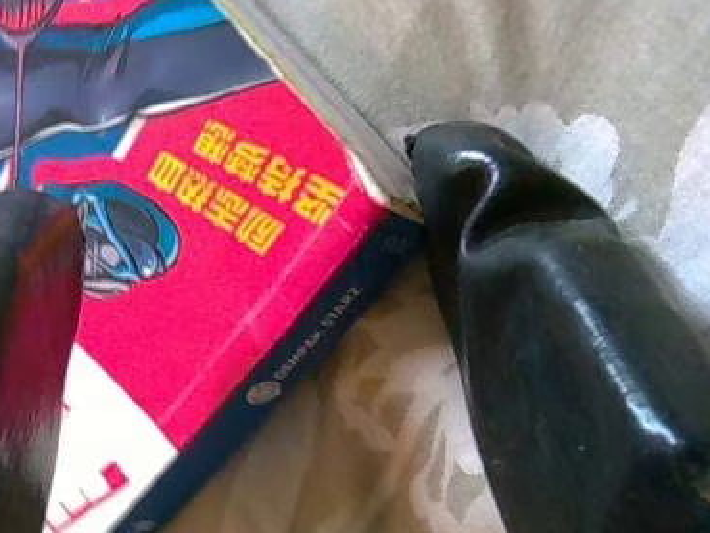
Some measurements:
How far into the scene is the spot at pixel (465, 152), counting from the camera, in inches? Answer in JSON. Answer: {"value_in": 3.6}
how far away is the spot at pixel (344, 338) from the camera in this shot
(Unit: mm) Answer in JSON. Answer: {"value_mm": 115}
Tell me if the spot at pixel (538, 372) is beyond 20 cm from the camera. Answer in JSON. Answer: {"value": false}
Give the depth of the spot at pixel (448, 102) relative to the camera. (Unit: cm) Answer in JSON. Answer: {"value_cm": 11.1}
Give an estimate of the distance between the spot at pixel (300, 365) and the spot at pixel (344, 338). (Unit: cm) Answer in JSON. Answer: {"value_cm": 0.8}
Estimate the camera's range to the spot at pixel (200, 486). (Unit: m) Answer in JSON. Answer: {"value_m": 0.125}
